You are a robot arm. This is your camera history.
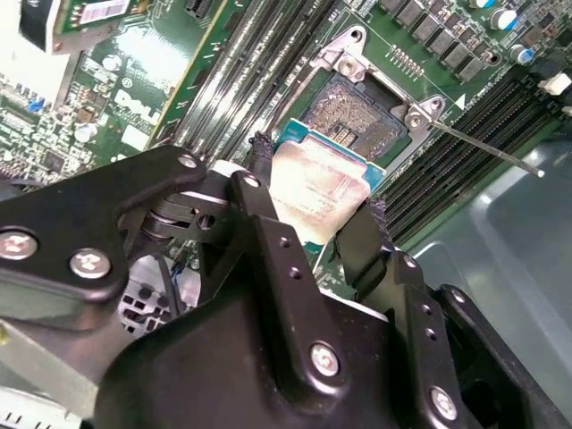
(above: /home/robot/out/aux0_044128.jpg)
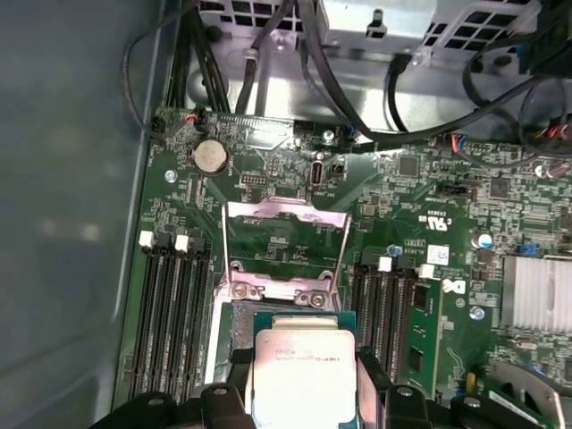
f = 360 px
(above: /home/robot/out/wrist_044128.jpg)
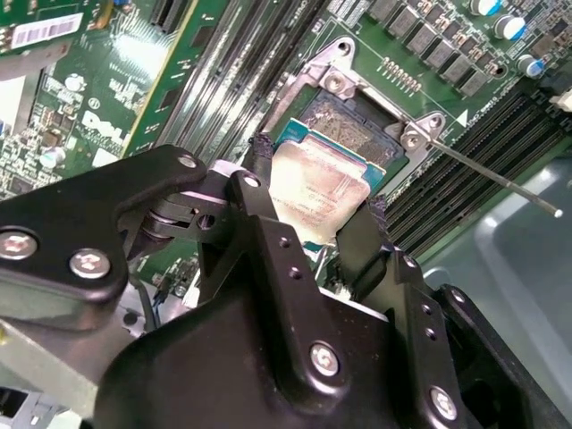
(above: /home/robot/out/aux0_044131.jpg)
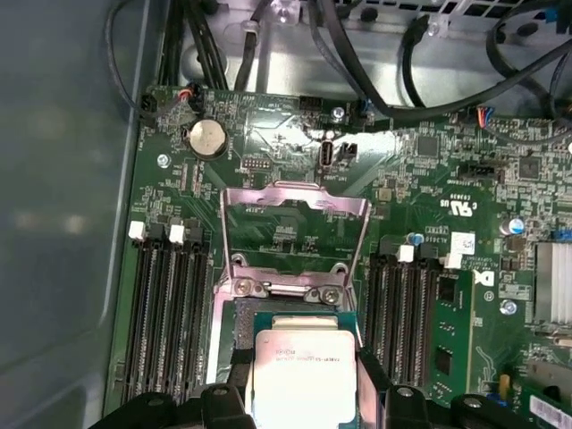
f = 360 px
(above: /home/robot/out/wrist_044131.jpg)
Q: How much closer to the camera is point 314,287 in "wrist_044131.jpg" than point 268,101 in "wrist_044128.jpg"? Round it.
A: 5 centimetres
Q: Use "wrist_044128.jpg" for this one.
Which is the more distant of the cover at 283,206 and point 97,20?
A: the cover at 283,206
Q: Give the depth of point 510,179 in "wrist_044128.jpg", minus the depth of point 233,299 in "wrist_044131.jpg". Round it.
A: 3 centimetres
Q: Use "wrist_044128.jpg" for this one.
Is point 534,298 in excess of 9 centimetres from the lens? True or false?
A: true
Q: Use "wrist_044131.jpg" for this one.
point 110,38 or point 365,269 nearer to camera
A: point 110,38
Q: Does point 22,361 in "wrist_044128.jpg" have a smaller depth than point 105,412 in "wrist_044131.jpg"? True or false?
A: true
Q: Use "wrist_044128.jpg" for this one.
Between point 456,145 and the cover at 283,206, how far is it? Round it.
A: 11 centimetres
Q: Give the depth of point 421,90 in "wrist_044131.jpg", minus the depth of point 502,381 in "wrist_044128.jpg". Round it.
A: 4 centimetres
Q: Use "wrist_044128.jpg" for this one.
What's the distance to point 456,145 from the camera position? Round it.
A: 20 centimetres
